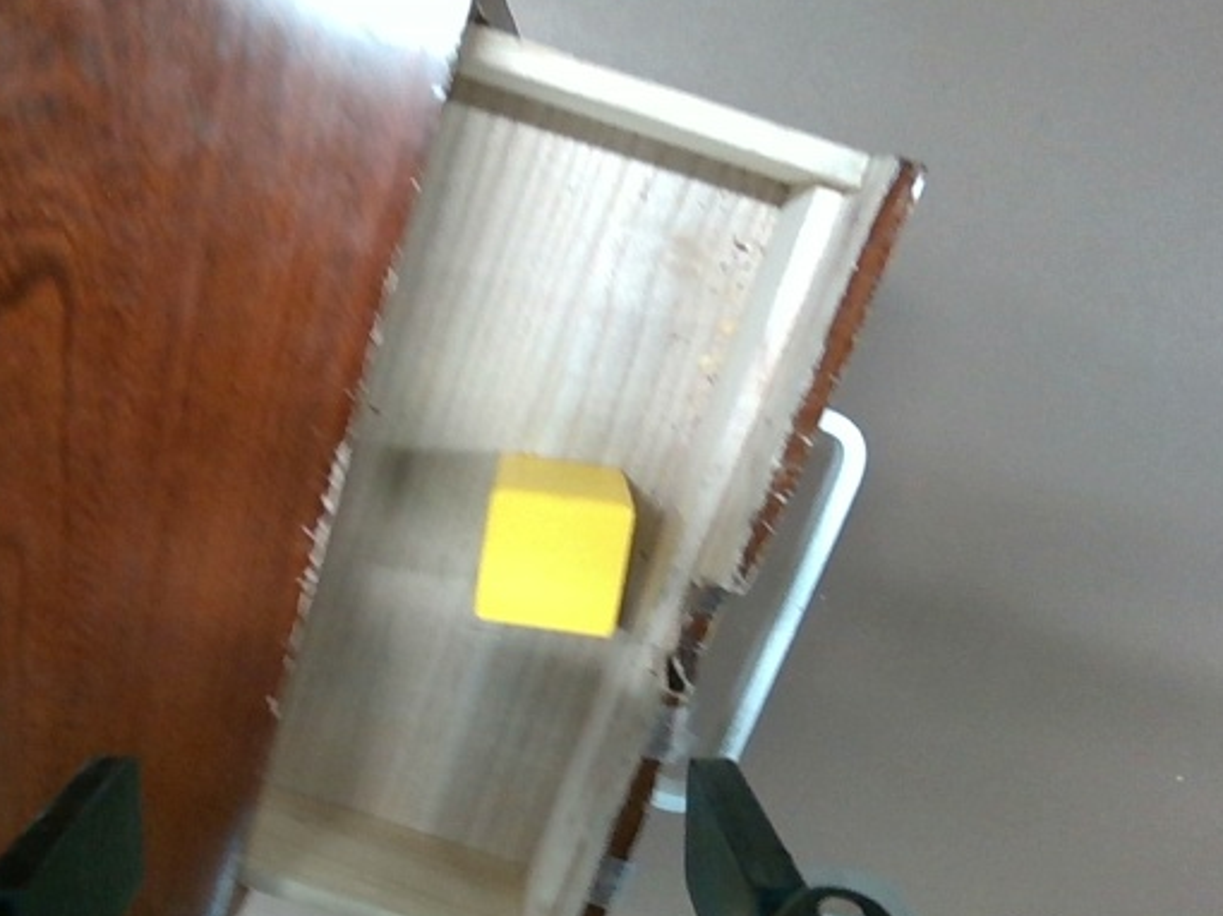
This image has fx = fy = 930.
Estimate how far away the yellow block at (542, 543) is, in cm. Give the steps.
Physical size ≈ 4.9 cm
Endpoints: (484, 534), (626, 556)
Size in the image = √((626 - 484)² + (556 - 534)²) = 144 px
Distance = focal length × physical size / size in the image = 930 × 4.9 / 144 = 31.6 cm
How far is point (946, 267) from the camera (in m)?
0.44
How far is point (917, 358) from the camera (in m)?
0.46
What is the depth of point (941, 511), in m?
0.47
